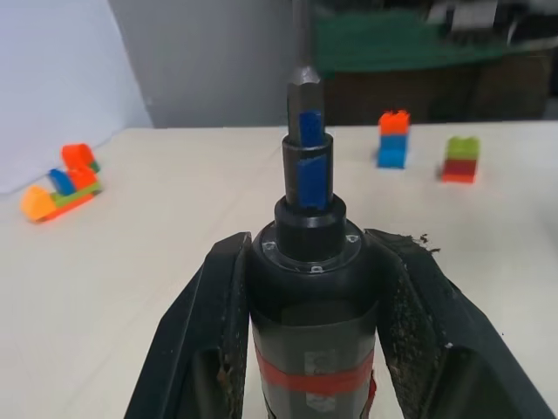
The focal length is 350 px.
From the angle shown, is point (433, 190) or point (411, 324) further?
point (433, 190)

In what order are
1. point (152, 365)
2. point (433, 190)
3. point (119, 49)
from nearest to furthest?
point (152, 365) → point (433, 190) → point (119, 49)

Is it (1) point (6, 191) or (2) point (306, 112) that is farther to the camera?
(1) point (6, 191)

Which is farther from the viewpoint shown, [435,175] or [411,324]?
[435,175]

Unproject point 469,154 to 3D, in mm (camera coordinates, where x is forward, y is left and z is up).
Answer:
(350, -196, 59)

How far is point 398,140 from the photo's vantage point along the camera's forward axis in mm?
404

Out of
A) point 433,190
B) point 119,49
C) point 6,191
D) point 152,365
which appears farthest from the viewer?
point 119,49

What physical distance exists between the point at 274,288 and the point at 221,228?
0.995 feet

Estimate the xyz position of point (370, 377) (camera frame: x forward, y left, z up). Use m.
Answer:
(0.106, -0.029, -0.052)

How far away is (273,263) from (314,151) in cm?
2.7

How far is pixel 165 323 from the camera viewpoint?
6.5cm

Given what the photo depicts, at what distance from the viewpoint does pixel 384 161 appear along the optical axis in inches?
16.58

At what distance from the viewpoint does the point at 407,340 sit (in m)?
0.069

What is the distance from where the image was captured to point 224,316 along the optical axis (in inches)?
2.50

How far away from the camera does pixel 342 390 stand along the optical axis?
0.284 feet

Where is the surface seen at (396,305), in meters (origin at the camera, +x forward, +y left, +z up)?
(0.074, -0.025, -0.020)

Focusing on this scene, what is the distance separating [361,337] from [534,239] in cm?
27.8

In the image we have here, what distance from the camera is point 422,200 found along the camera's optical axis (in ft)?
1.176

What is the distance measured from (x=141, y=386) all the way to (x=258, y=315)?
32 mm

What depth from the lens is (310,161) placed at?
0.238 ft

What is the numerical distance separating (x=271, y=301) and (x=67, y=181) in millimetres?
495

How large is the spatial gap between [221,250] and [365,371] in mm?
50

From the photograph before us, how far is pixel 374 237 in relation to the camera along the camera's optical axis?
87 millimetres
